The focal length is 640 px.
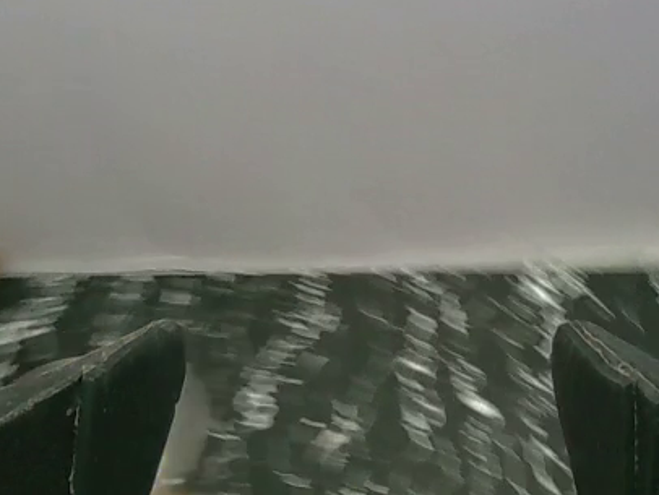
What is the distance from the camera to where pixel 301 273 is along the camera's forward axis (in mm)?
740

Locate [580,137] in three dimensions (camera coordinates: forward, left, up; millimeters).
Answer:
(606, -246, 109)

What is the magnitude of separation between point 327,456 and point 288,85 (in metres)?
0.343

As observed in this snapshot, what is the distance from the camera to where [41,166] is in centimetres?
71.2

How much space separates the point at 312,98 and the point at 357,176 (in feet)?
0.324

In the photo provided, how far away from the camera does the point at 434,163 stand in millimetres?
649

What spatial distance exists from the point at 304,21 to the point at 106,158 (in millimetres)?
268

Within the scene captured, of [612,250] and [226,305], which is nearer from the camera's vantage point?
[612,250]

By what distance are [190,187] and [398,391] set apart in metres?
0.311

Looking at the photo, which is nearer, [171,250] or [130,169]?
[130,169]

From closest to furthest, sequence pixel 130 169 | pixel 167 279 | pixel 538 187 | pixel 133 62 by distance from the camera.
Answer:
1. pixel 133 62
2. pixel 538 187
3. pixel 130 169
4. pixel 167 279

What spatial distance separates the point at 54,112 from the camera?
0.661m

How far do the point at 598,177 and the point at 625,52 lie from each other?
14.1 centimetres

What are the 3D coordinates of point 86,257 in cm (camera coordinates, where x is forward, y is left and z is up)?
(80.7, 29.1, -1.2)

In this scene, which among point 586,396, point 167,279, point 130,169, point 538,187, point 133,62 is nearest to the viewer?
point 586,396

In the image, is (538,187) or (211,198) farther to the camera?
(211,198)

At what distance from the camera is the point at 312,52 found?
1.903ft

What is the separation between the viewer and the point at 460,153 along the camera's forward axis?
635 mm

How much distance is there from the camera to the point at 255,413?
2.044 ft

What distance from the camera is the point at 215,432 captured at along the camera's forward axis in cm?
61.8

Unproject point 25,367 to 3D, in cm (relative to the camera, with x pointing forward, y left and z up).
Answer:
(72.4, 32.6, -13.0)

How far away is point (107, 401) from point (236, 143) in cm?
56.7

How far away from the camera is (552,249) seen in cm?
68.6
